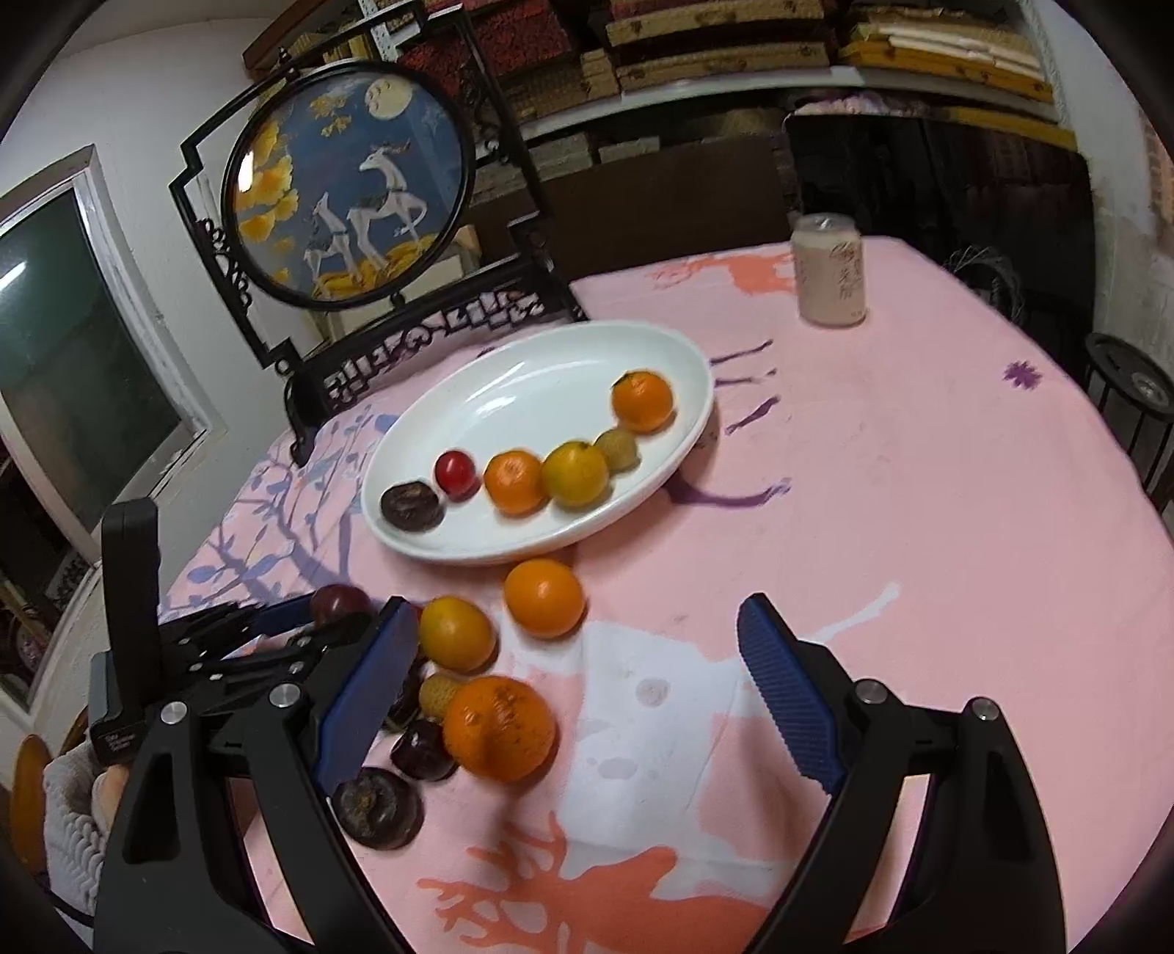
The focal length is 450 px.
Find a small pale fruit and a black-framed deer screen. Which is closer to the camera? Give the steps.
Small pale fruit: pixel (615, 448), depth ~ 25.3 cm
Black-framed deer screen: pixel (353, 191), depth ~ 37.9 cm
Depths: 25.3 < 37.9
Closer to the camera: small pale fruit
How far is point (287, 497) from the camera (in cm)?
42.6
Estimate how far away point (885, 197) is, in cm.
155.7
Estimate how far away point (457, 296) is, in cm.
48.1
